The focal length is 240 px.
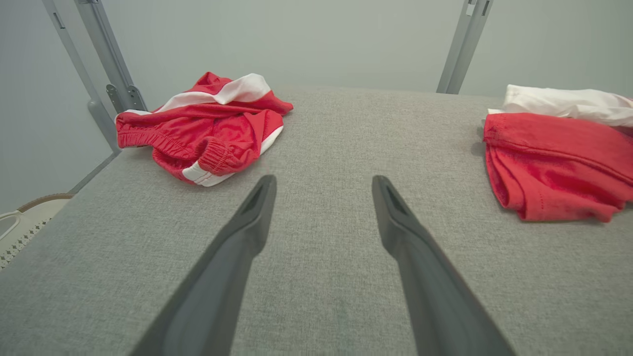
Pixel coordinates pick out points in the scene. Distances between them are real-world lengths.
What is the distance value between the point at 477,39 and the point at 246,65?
2.146 ft

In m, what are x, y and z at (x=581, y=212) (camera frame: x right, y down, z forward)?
(0.222, 0.035, 0.189)

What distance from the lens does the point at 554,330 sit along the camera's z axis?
145 mm

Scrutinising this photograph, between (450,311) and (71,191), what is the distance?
860 millimetres

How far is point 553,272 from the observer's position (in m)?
0.170

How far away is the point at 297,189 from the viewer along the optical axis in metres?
0.227

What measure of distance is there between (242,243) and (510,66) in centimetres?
89.9

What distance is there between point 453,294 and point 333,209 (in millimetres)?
152

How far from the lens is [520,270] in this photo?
171mm

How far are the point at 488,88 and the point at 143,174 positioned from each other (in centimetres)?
88.5

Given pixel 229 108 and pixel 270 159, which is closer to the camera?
pixel 270 159

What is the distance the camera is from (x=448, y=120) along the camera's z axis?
32.7cm

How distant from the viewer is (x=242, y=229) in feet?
0.245

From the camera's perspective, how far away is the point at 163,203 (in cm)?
21.6

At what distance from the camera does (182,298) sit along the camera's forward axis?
5.6cm

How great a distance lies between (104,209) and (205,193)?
9.5cm

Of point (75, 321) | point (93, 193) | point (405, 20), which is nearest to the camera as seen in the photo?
point (75, 321)

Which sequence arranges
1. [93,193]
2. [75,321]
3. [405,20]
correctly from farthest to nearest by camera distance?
[405,20], [93,193], [75,321]

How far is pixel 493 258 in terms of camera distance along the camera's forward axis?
17.8 centimetres

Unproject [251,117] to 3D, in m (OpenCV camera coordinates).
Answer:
(-0.075, -0.062, 0.283)

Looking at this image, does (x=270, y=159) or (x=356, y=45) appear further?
(x=356, y=45)

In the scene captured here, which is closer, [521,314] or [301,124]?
[521,314]

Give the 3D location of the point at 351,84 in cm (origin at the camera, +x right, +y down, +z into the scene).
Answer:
(10.8, -26.1, 73.1)
